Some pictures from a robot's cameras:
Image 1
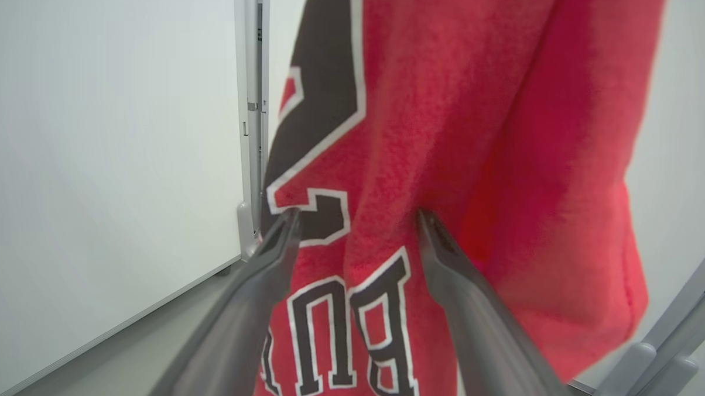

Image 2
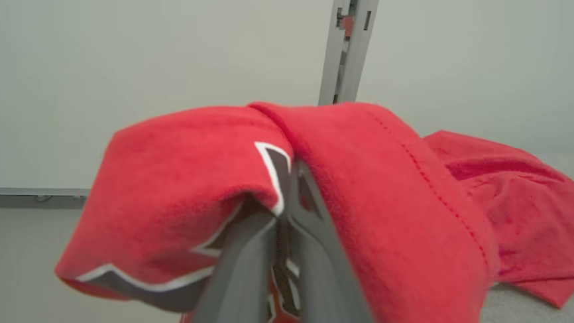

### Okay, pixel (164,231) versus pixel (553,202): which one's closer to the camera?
pixel (164,231)

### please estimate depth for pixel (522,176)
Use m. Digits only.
0.304

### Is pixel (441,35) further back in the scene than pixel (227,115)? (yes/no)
yes

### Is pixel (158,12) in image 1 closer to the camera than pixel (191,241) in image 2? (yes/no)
no

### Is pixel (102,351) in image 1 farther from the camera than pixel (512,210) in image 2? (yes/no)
yes

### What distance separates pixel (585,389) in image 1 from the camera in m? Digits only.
0.580

